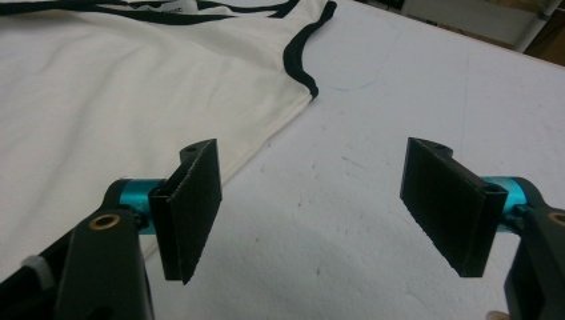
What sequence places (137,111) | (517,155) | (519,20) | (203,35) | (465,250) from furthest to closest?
(519,20) > (203,35) > (517,155) > (137,111) > (465,250)

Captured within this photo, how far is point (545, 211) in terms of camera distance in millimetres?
65

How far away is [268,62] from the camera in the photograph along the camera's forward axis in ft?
0.752

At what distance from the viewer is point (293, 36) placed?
0.264m

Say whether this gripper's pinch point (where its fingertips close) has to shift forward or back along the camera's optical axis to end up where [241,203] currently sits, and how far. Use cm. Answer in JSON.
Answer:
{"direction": "forward", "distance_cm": 2.6}

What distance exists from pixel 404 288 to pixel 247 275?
0.066 meters

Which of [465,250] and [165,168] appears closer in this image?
[465,250]

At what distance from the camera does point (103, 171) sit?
13.4 centimetres

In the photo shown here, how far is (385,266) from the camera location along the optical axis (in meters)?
0.127

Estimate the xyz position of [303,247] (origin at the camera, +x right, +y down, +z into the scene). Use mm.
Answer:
(9, 39, 128)

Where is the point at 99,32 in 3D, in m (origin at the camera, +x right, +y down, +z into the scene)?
(-0.142, -0.098, 0.223)

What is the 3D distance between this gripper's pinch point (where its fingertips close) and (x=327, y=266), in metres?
0.042

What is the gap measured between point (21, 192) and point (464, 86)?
0.999 ft

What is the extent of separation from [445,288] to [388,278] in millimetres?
25

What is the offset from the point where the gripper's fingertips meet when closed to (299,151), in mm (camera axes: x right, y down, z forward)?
(1, -11, 56)

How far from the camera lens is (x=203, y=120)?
6.75 inches

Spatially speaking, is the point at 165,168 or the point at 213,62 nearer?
the point at 165,168

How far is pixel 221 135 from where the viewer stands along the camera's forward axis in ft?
0.542

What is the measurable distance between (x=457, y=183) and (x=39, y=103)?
0.202m

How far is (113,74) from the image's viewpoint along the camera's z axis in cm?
18.6

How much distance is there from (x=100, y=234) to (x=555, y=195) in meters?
0.229

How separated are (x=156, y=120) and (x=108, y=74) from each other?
0.057 m

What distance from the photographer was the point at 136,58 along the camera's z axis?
0.203 m

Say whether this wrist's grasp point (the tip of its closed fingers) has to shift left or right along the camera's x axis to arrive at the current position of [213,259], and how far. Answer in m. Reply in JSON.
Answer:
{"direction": "left", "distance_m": 0.037}

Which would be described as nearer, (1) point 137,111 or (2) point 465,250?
(2) point 465,250

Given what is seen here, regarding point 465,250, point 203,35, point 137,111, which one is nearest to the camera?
point 465,250

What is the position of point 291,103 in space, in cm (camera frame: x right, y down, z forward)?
(0.6, -3.8, 19.7)
